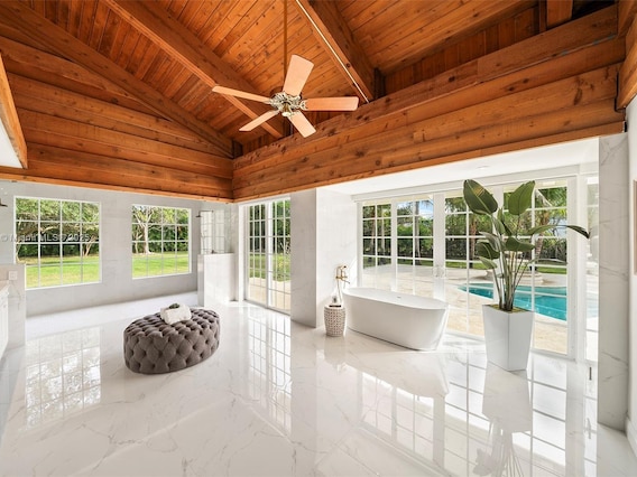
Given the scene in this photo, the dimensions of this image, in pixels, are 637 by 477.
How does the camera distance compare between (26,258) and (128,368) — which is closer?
(128,368)

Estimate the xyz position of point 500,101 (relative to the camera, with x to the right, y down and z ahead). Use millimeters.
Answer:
(1693, -1284, 2692)

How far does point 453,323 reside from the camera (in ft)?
13.7

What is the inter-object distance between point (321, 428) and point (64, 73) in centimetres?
567

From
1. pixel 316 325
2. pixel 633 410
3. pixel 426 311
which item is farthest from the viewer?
pixel 316 325

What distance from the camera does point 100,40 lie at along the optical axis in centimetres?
398

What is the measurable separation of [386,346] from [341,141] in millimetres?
2906

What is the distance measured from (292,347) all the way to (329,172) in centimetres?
253

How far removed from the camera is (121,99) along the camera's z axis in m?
4.46

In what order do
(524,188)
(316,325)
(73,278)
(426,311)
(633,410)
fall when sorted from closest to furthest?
(633,410)
(524,188)
(426,311)
(316,325)
(73,278)

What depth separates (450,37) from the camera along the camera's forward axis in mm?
2898

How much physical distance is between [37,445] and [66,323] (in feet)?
11.8

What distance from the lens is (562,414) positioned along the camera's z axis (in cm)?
240

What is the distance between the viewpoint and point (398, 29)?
116 inches

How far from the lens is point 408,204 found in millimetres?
4530

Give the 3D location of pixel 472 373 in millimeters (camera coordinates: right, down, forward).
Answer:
(1634, 1445, 3058)

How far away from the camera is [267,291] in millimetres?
5790

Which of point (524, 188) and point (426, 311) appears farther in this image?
point (426, 311)

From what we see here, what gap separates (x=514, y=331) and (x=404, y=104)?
2.74 meters

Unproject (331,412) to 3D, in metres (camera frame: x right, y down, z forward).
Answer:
(0.10, 1.49, 2.38)

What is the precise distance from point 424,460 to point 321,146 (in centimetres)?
378

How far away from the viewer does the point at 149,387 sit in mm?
2675

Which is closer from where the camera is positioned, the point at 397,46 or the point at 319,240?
the point at 397,46
